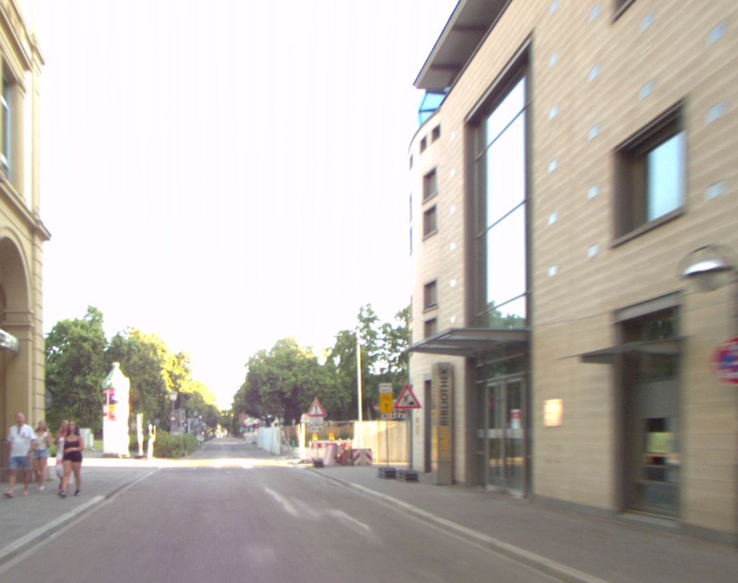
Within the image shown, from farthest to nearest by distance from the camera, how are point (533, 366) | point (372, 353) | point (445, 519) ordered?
1. point (372, 353)
2. point (533, 366)
3. point (445, 519)

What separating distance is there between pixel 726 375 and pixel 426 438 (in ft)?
41.0

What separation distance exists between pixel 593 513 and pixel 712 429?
282 centimetres

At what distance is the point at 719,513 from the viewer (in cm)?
834

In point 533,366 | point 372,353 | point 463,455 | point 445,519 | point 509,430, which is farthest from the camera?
point 372,353

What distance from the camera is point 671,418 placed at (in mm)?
9702

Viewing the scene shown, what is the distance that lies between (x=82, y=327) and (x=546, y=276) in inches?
1700

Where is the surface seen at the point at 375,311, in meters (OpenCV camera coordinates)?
(0.04, 2.25, 64.22)

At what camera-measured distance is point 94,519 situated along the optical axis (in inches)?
373

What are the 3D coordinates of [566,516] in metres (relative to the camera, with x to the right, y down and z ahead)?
(3.47, 4.12, 11.29)

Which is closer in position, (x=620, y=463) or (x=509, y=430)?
(x=620, y=463)

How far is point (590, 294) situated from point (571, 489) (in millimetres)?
3414

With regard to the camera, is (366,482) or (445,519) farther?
(366,482)

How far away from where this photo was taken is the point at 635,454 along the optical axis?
10.3m

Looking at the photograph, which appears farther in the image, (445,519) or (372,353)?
(372,353)

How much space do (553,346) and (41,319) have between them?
12.6 m

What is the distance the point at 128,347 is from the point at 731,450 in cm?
4835

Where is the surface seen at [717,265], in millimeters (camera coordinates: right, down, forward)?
(4142, -137, 9096)

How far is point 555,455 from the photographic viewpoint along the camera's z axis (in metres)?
11.9

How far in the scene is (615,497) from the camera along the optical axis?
1023 centimetres

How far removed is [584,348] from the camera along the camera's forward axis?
1151cm

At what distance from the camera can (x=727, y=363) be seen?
8.32 meters

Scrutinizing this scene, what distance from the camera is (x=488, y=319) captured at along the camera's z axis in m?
15.9
